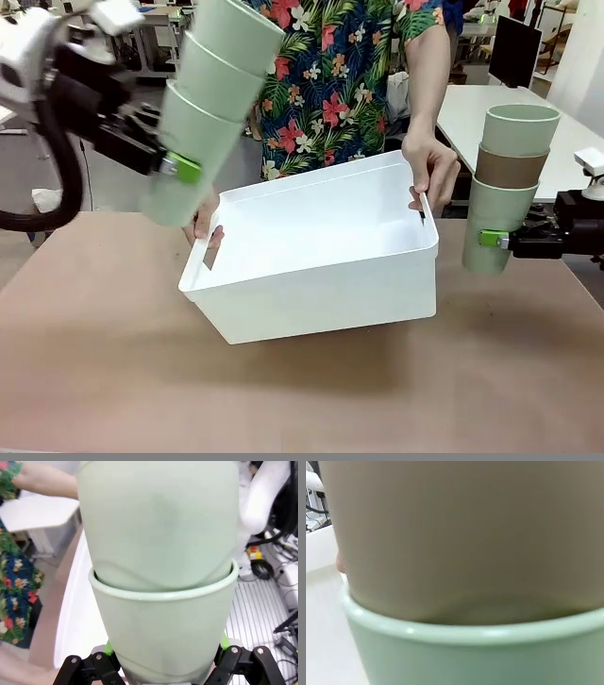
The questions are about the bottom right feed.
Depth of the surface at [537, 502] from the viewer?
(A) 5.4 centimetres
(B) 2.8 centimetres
A
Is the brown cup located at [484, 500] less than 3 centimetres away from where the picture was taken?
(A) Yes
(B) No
B
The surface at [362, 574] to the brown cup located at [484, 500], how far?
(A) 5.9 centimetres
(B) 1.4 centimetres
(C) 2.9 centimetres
C
